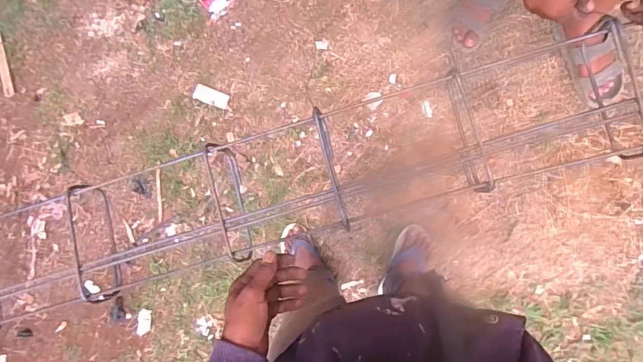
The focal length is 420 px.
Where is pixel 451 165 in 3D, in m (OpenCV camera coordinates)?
(0.381, -0.044, 1.218)

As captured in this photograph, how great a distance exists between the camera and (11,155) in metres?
1.480

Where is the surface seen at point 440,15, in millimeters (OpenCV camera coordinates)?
(366, -506, 1277)

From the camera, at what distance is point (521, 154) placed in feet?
3.959

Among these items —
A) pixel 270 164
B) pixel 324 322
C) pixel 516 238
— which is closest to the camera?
pixel 324 322

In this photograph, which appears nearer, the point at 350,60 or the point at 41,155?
the point at 350,60

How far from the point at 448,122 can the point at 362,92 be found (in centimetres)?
28.3

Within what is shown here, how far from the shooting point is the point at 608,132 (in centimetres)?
116.3

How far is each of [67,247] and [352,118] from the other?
104.9 cm

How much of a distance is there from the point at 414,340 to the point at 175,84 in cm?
125.7

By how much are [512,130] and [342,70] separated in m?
0.541

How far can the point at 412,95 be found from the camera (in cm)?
128.7

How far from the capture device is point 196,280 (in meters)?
1.375

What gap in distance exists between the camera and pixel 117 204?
4.628 ft

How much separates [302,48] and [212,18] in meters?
0.329

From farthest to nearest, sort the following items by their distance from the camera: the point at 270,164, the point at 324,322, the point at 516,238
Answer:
the point at 270,164
the point at 516,238
the point at 324,322

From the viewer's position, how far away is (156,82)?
4.661 feet

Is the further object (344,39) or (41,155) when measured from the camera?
(41,155)

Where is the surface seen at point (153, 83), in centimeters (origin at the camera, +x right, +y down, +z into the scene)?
(-57.2, -33.0, 141.7)

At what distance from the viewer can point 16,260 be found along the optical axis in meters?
1.490

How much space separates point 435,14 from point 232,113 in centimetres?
71.3

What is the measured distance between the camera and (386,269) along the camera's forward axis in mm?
1276

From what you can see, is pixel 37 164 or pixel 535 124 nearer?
pixel 535 124
